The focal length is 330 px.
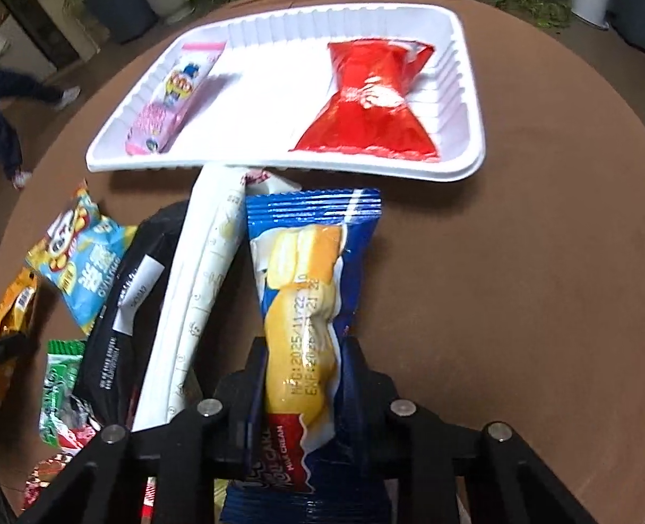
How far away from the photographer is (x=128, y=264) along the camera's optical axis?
0.151 meters

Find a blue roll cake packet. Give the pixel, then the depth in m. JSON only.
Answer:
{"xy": [309, 321], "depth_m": 0.103}

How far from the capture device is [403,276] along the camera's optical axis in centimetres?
15.6

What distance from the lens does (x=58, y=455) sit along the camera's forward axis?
132 millimetres

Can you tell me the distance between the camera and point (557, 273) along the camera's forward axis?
0.458ft

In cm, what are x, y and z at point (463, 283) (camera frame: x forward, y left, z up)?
(14.8, -6.9, -1.0)

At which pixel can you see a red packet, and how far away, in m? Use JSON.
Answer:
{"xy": [372, 109], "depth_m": 0.163}

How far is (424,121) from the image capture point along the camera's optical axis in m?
0.188

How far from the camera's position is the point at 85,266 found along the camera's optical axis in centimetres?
17.1

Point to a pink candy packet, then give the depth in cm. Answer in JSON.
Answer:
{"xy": [173, 104], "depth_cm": 22.5}

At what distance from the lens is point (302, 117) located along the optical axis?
0.214 meters

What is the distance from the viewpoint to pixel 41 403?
0.509 feet

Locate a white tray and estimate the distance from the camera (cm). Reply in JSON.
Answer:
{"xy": [457, 152], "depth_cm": 14.8}

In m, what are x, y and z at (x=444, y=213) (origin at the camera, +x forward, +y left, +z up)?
(0.165, -0.066, 0.026)

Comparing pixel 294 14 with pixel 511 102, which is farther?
pixel 294 14

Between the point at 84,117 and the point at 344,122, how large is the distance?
377 mm

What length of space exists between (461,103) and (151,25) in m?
2.566

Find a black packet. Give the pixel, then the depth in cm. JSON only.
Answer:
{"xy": [123, 316], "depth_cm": 14.2}

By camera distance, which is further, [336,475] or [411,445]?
[336,475]

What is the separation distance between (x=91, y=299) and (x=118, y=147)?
14.3cm

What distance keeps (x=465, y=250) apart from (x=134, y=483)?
0.542 ft

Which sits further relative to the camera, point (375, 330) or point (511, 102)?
point (511, 102)

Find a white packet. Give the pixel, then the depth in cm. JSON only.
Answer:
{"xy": [197, 300], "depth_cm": 13.1}
